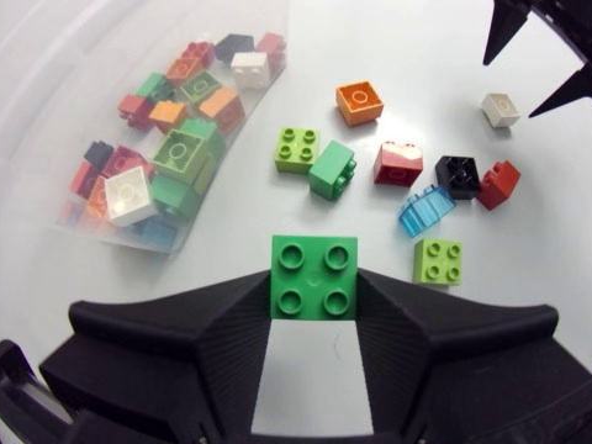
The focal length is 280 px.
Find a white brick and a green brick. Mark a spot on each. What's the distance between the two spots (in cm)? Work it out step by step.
White brick: pixel (500, 109), depth ≈ 22.8 cm
Green brick: pixel (315, 278), depth ≈ 9.6 cm
Gap in the image plane ≈ 22.6 cm
Depth gap = 22.8 − 9.6 = 13.2 cm
Straight-line distance = √(gap in the image plane² + depth gap²) = √(22.6² + 13.2²) = 26.2 cm
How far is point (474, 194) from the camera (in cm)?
20.2
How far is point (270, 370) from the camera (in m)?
0.170
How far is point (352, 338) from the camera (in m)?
0.178
